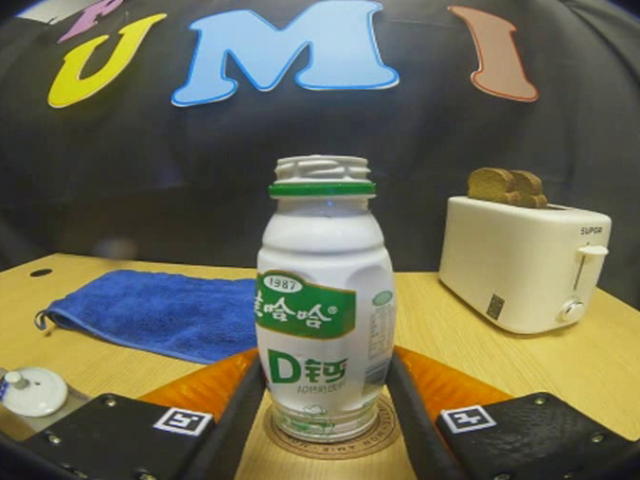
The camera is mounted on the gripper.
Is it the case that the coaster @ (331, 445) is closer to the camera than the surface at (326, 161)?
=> no
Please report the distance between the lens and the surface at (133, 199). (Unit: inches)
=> roughly 17.6 inches
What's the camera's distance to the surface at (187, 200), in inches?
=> roughly 17.2 inches
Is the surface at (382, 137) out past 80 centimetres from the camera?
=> no
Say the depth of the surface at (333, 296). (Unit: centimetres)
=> roughly 9.6 centimetres
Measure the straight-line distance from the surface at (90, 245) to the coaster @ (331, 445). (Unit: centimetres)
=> roughly 69.1 centimetres
